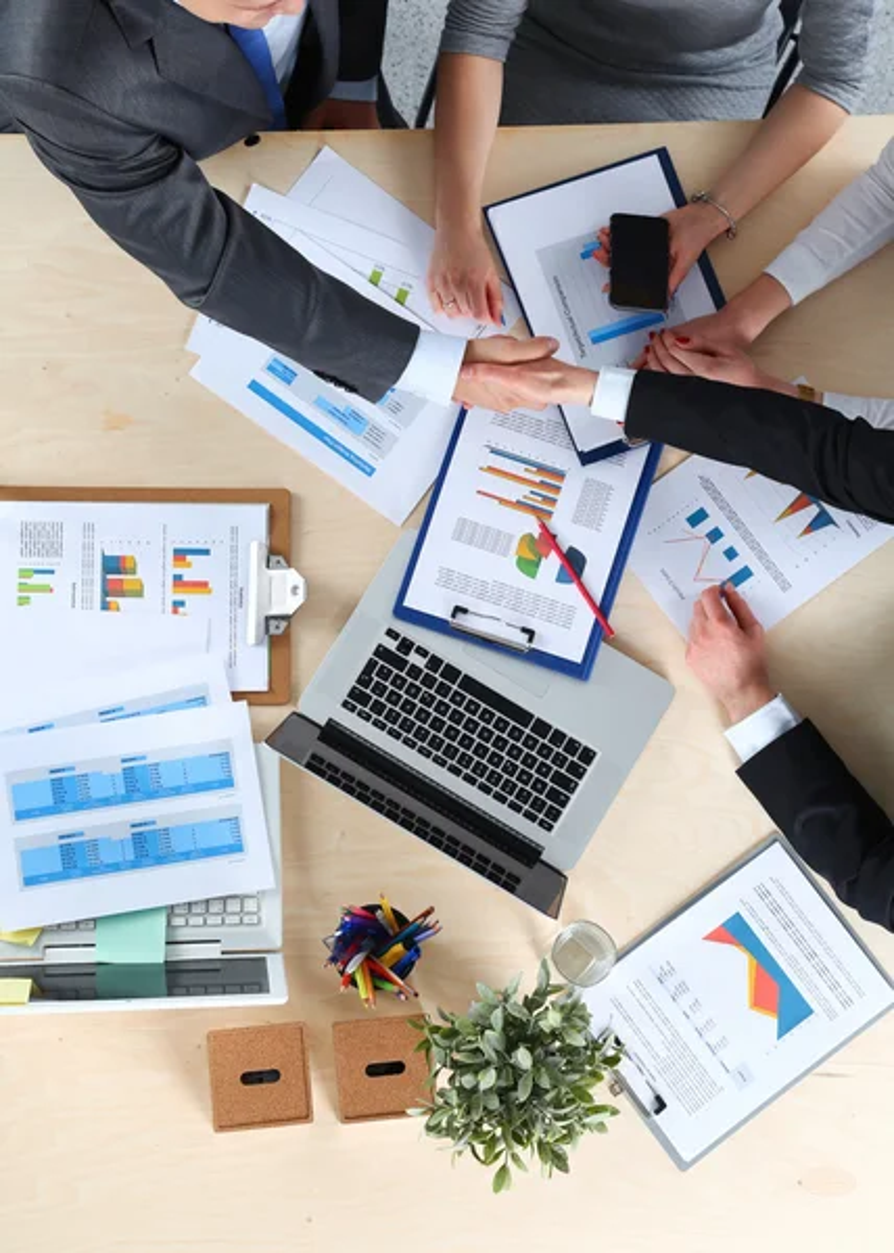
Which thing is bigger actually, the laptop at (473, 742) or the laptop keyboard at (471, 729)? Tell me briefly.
It'd be the laptop.
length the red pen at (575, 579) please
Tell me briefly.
I'd say 0.14 metres.
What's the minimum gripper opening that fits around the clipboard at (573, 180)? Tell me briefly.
I'd estimate 0.23 metres.
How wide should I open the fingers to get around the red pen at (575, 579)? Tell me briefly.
Approximately 0.01 metres.
